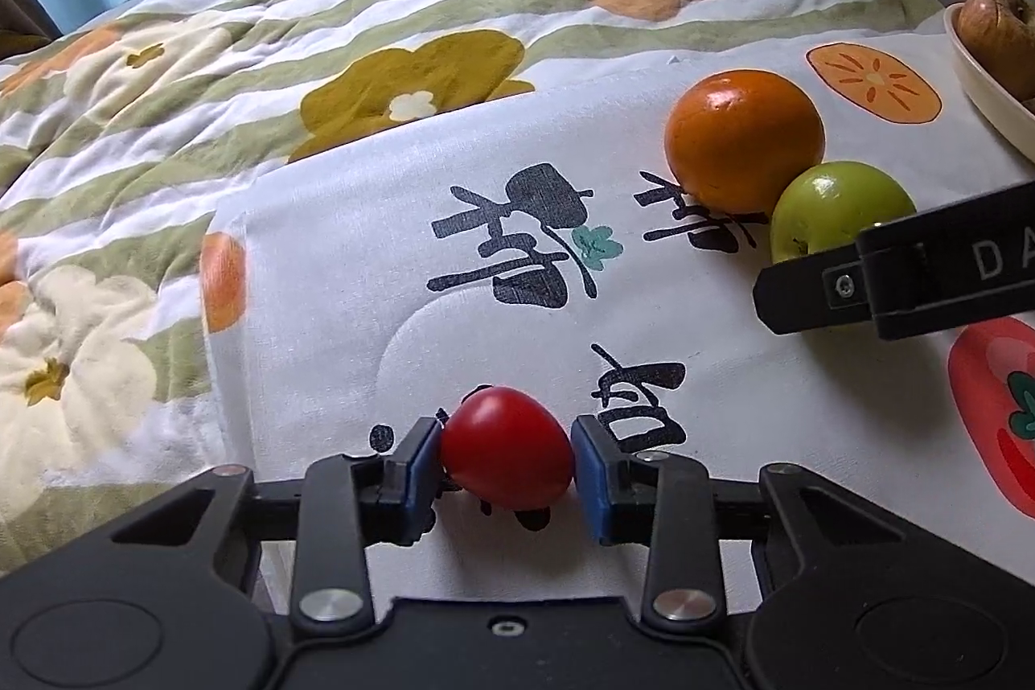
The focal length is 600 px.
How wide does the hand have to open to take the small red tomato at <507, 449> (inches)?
1.3 in.

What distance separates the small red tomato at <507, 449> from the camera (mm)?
139 mm.

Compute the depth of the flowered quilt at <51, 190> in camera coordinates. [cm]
59.8 cm.

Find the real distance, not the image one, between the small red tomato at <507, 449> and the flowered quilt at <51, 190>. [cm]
76.5 cm.

